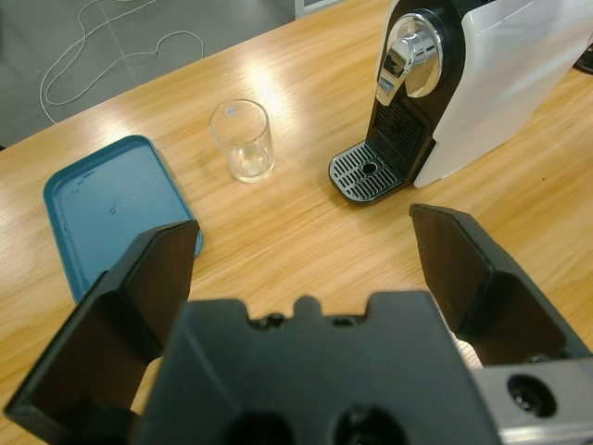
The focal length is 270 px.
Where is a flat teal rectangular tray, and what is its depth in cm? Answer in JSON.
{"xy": [112, 209], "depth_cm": 38.7}
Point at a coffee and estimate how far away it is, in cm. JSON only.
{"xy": [251, 167], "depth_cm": 36.9}
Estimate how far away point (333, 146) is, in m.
0.41
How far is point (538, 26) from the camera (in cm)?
20.6
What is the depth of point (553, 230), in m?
0.35
